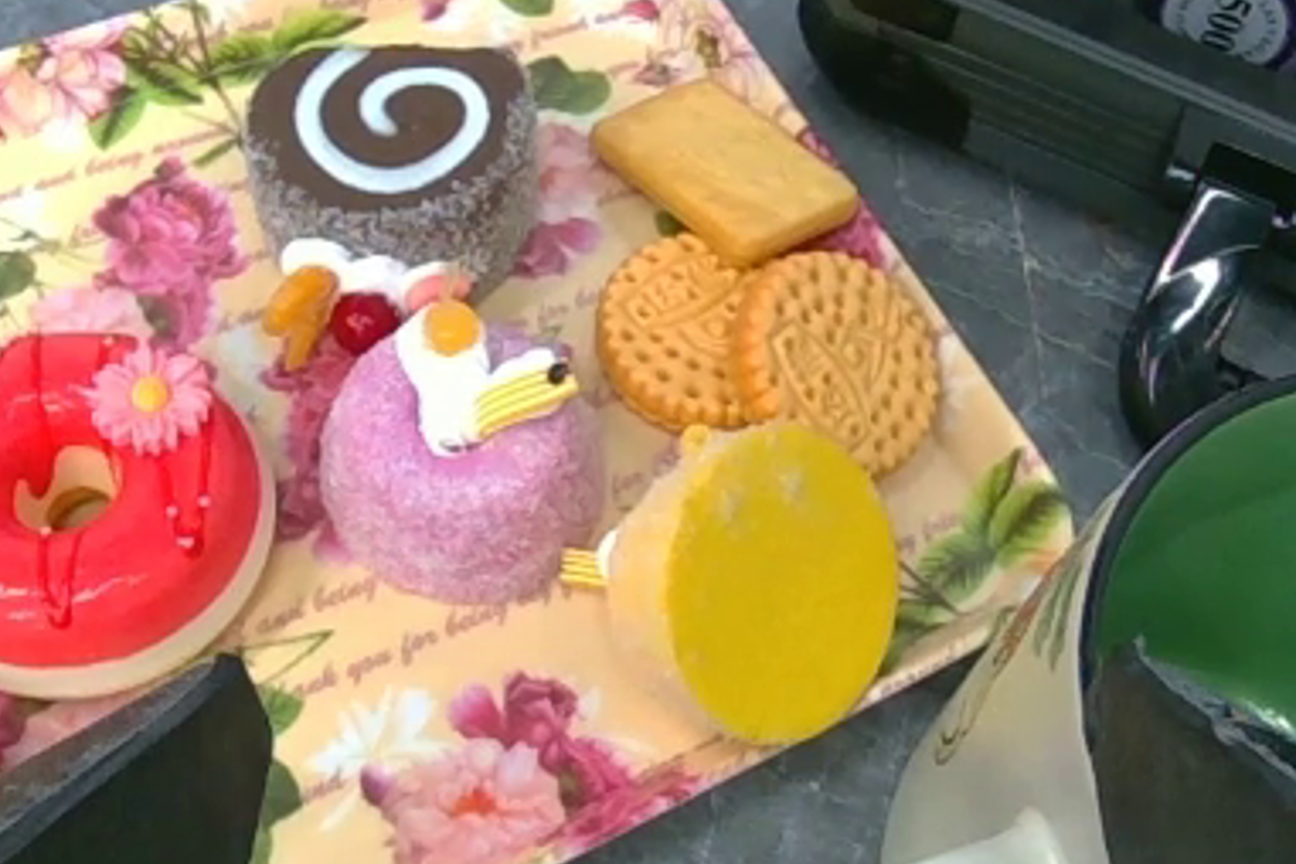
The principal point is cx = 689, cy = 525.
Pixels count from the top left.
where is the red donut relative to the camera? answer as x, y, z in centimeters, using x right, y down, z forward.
[-11.4, -0.4, 27.0]
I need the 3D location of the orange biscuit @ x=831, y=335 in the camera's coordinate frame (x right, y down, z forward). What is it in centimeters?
[2.8, -3.8, 29.6]
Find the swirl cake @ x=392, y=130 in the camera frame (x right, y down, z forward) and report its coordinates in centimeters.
[-5.9, -7.8, 29.1]
